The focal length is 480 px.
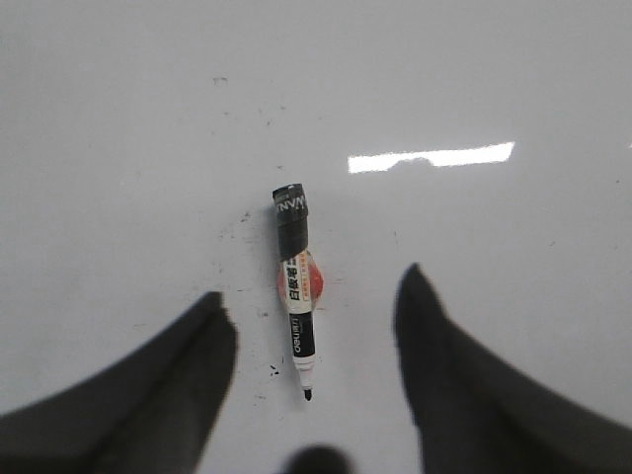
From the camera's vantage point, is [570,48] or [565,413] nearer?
[565,413]

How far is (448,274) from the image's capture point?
1.087ft

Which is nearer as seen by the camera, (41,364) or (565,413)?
(565,413)

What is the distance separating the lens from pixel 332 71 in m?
0.324

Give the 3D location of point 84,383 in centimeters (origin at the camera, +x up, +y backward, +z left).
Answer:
(-2.7, -7.9, 3.7)

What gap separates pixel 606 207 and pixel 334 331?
20.1 cm

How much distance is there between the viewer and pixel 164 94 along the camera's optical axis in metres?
0.327

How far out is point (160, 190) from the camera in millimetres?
330

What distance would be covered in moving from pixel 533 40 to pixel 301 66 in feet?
0.503

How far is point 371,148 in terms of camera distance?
327mm

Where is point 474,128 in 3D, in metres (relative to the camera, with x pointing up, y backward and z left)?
(0.058, -0.325, -0.105)

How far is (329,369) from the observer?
336mm

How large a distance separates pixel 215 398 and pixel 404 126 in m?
0.254

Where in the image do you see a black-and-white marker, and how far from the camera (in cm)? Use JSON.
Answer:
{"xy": [294, 285], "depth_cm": 30.6}

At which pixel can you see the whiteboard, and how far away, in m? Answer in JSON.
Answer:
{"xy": [118, 148], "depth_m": 0.329}

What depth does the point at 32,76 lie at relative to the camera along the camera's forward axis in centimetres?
32.7

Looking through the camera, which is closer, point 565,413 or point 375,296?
point 565,413

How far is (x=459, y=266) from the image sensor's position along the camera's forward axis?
0.331m

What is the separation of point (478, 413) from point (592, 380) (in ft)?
1.026
